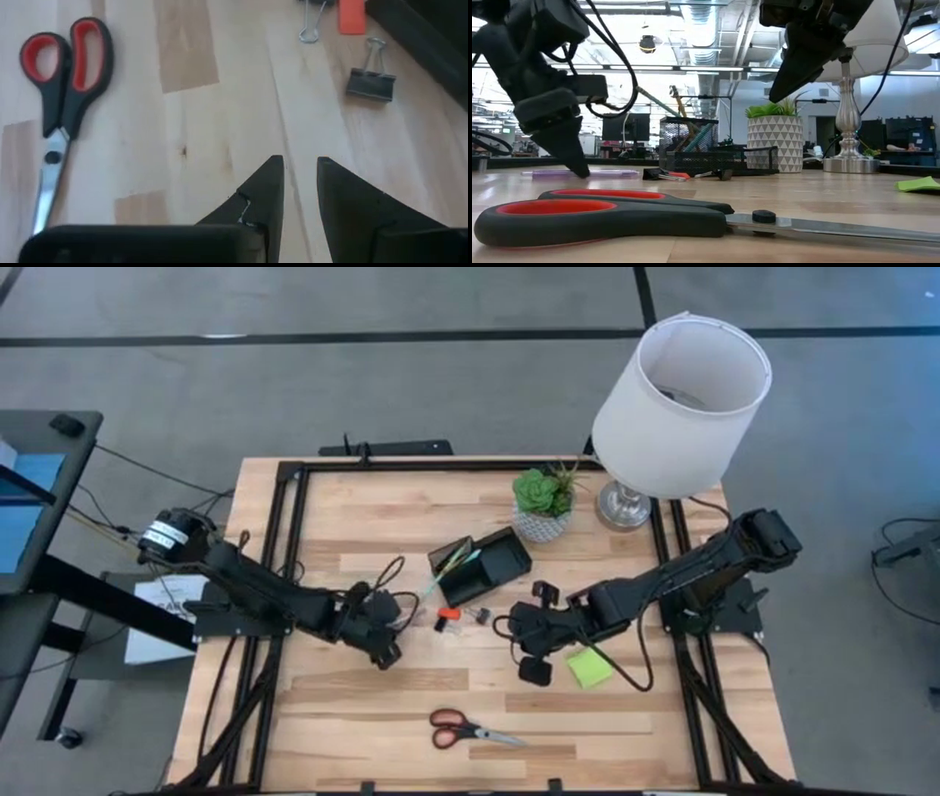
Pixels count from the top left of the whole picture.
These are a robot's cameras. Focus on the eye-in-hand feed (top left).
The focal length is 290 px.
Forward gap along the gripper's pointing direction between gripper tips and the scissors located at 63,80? 0.127 metres.
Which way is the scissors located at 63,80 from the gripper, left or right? Left.
